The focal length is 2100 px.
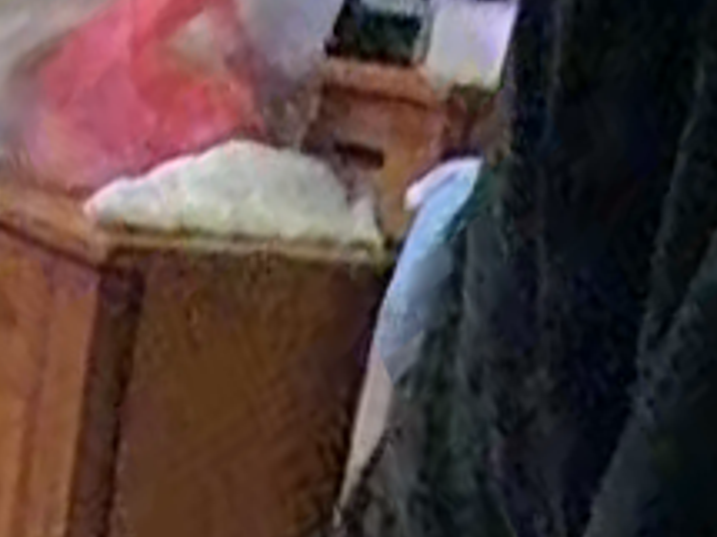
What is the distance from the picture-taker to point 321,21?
1422 millimetres

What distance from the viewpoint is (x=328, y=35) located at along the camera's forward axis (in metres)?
1.426

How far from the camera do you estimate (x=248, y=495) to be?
50.93 inches

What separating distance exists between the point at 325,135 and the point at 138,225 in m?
0.158

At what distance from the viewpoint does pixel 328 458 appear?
1293 millimetres

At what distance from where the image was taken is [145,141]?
131.8 cm

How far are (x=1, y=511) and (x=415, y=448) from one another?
3.416ft

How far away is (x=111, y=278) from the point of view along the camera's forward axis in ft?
3.930

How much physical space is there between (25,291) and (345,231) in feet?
0.668

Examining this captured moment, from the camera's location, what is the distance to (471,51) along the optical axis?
4.515 ft

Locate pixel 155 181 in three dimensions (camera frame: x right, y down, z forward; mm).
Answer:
(-118, -51, 1225)

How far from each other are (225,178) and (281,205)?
0.043 meters

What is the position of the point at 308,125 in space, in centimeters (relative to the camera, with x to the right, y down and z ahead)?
(-3.2, -9.1, 134.8)

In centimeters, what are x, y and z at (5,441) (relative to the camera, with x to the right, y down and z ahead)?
(-22.7, 11.1, 133.8)

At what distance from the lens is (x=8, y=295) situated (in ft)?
4.287

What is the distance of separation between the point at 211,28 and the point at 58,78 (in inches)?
4.08

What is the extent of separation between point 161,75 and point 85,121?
0.057 m

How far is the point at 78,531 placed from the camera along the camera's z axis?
1230 mm
